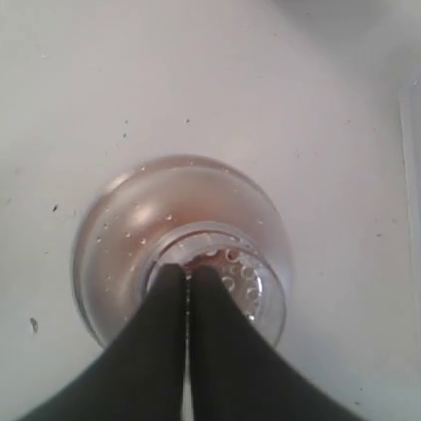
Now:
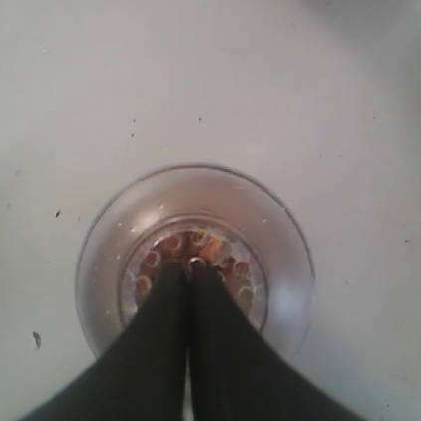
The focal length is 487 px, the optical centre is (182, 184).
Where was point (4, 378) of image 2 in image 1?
[2, 362]
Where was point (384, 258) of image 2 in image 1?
[359, 251]
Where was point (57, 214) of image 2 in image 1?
[54, 208]
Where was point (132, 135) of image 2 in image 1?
[124, 135]
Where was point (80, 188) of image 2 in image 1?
[75, 185]
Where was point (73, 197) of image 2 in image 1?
[69, 193]
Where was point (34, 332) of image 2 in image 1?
[31, 318]
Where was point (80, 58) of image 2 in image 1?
[76, 64]
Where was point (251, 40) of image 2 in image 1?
[236, 47]
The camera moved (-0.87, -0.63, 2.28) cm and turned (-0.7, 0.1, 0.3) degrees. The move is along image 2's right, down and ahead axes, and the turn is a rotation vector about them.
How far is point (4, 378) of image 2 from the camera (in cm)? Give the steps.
Match in image 1: (2, 362)
Lens distortion: small
With the camera's turn undone = (2, 362) rotated by (0.7, -0.1, -0.3) degrees = (3, 356)
Parallax in y = 356 - 378 = -22 px
Pixels from centre = 356 - 184 = 172 px
Depth = (focal length × move down - pixels from centre × move ahead) / parallax = (487 × (-0.63) - 172 × 2.28) / (-22) = (-306.81 - 392.16) / (-22) = -698.97 / (-22) = 31.8 cm
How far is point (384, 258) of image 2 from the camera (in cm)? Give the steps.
Match in image 1: (359, 251)
Lens distortion: small
With the camera's turn undone = (359, 251) rotated by (0.7, -0.1, -0.3) degrees = (358, 244)
Parallax in x = 358 - 384 = -26 px
Pixels from centre = 358 - 182 = 176 px
Depth = (focal length × move right - pixels from centre × move ahead) / parallax = (487 × (-0.87) - 176 × 2.28) / (-26) = (-423.69 - 401.28) / (-26) = -824.97 / (-26) = 31.7 cm
